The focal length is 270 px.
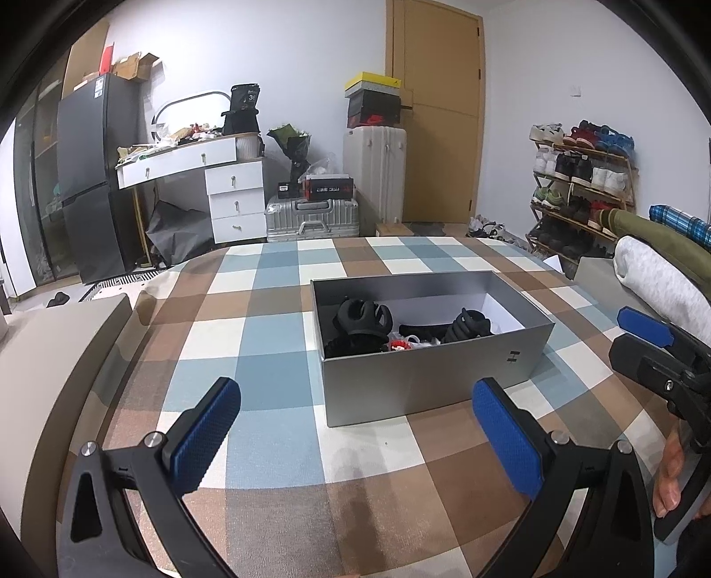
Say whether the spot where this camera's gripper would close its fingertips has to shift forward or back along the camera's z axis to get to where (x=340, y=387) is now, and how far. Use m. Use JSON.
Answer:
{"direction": "forward", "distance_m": 0.022}

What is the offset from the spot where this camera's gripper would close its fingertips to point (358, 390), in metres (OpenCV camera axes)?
(0.002, 0.017, 0.027)

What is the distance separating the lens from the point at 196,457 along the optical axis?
6.3cm

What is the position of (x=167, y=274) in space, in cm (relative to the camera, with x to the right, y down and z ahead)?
(-28.6, -4.4, 34.3)

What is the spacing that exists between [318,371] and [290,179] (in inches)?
69.61

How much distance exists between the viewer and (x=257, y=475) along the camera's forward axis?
0.14m

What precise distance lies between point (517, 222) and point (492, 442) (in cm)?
217.9

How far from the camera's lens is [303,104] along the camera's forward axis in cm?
148.6

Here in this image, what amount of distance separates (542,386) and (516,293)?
0.09 meters

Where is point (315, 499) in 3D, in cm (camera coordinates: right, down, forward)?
(-2.3, 11.3, 12.7)

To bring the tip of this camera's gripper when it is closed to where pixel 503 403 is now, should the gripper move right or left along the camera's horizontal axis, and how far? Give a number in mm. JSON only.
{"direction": "right", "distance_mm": 53}

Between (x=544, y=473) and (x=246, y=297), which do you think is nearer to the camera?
(x=544, y=473)

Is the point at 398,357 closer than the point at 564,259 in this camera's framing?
Yes

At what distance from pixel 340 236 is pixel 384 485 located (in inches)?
52.46

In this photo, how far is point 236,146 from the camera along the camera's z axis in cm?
121.6

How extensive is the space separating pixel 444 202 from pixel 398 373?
2.32m

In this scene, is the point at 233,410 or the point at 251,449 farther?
the point at 251,449

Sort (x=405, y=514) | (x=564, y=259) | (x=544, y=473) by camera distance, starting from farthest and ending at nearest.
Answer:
(x=564, y=259)
(x=405, y=514)
(x=544, y=473)

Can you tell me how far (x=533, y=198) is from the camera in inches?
51.27

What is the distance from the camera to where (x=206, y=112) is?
1312mm

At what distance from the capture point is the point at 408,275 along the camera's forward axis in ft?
0.78

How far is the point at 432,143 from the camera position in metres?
1.86

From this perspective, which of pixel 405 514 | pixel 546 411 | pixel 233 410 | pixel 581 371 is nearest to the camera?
pixel 233 410

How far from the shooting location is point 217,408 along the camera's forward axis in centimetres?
8.4

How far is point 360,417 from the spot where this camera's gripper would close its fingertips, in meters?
0.06

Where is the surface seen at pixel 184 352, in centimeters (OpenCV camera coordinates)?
(-16.6, 4.8, 22.6)

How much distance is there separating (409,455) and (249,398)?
12.5 cm
